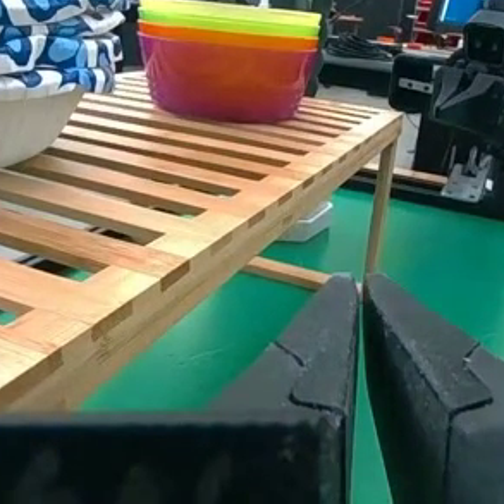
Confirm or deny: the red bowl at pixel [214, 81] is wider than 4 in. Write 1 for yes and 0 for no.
0
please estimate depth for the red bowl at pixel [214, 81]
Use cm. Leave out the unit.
32.8
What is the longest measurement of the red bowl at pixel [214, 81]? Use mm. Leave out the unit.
100
